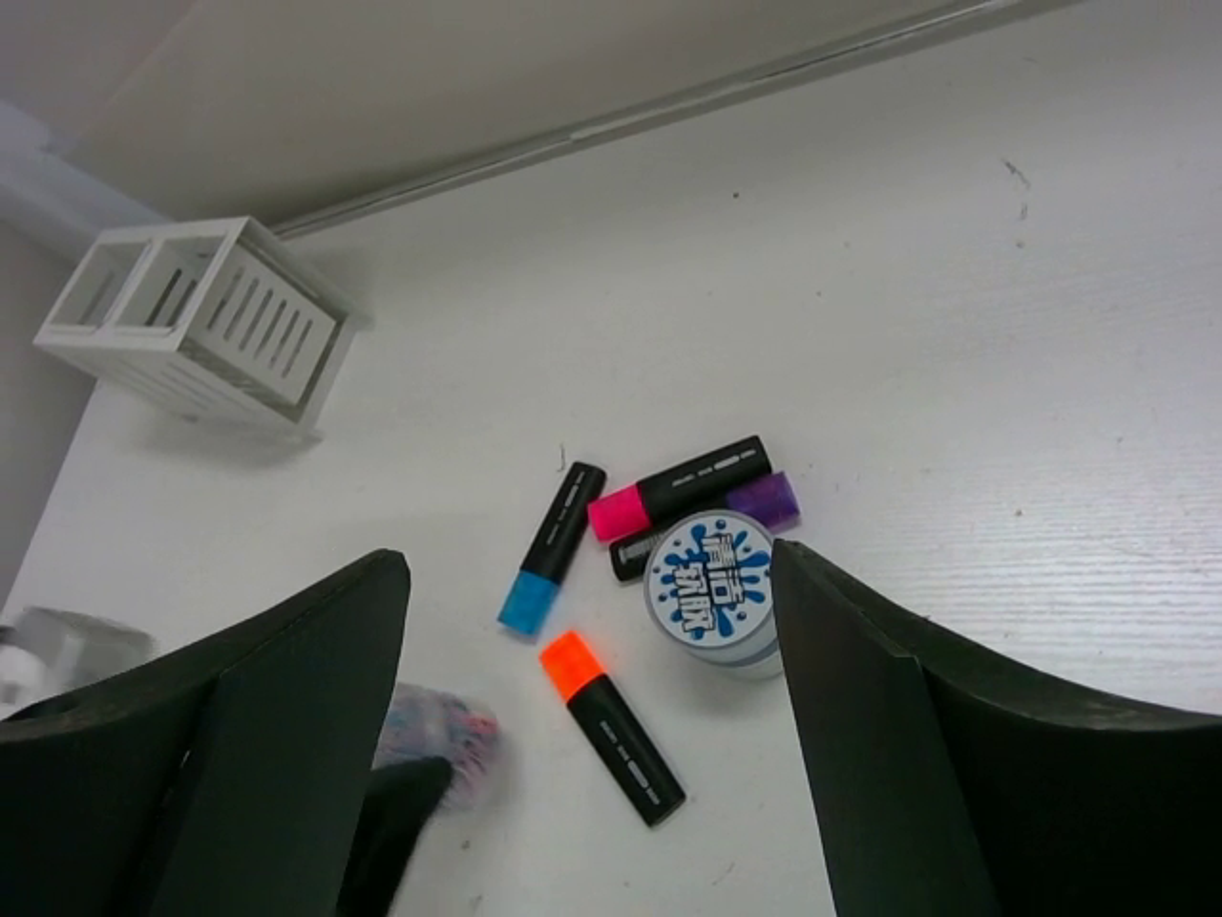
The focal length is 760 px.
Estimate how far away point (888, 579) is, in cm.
36.2
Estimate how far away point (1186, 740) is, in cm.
4.2
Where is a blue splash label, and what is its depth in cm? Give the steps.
Location: (711, 568)
Endpoints: (708, 512), (708, 648)
Size in pixels = 648 - 512 = 136 px
Physical size ≈ 5.9 cm
Distance from the camera = focal length × physical size / size in pixels = 760 × 5.9 / 136 = 33.0 cm
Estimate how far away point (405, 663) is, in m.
0.460
